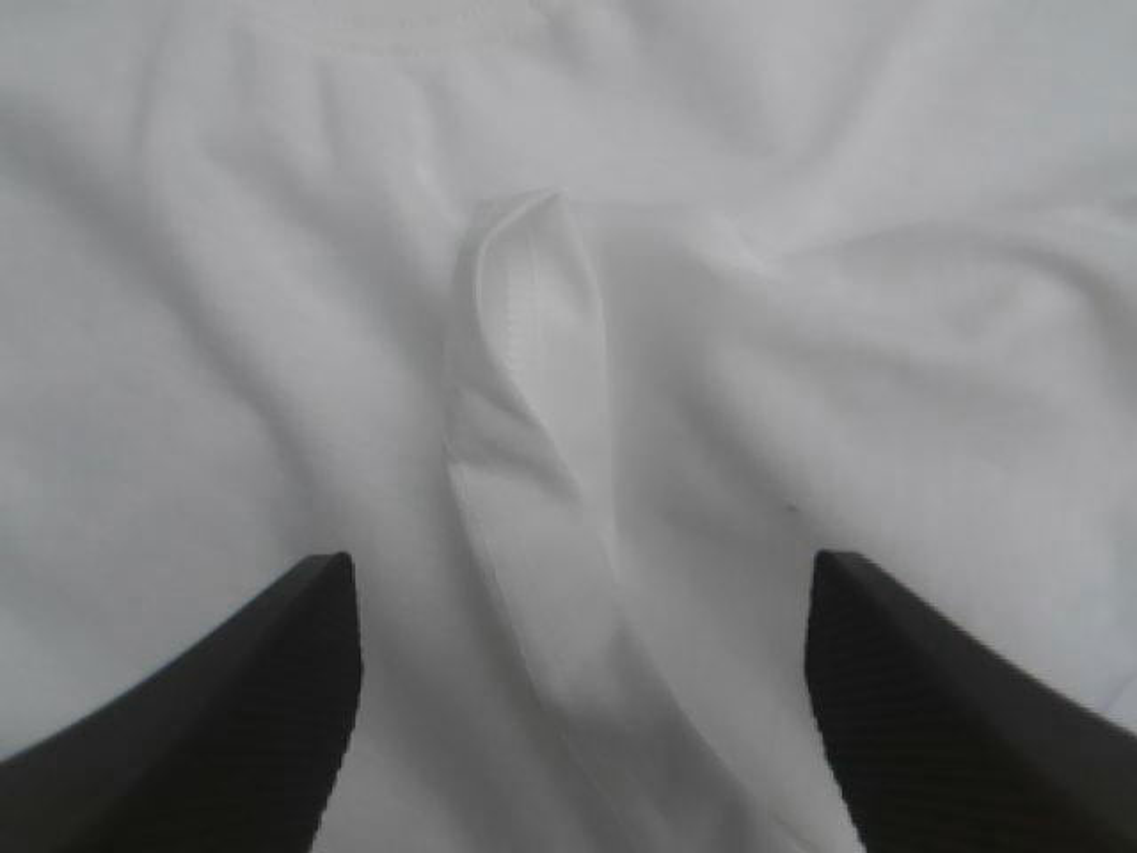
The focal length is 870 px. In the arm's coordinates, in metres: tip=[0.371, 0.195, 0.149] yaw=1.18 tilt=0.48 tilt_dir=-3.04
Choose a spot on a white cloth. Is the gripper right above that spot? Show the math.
White cloth: pixel (814, 306)
Where the gripper would land: (642, 557)
Error right in the image ≈ 0.034 m
Error up in the image ≈ 0.051 m
Image right, in the arm's axes = (cos(yaw), sin(yaw)) = (cos(1.18), sin(1.18)) = (0.381, 0.925)
Image up, in the arm's axes = (-sin(yaw), cos(yaw)) = (-0.925, 0.381)
Move = error right × image right + error up × image up = 0.034 × (0.381, 0.925) + 0.051 × (-0.925, 0.381) = (-0.034, 0.051) m
New position = tip + move = (0.371, 0.195) + (-0.034, 0.051) = (0.337, 0.246) m
Length of the move = √((-0.034)² + 0.051²) = 0.061 m
Lined up (within 0.02 m)? 0.061 ≥ 0.02, so no
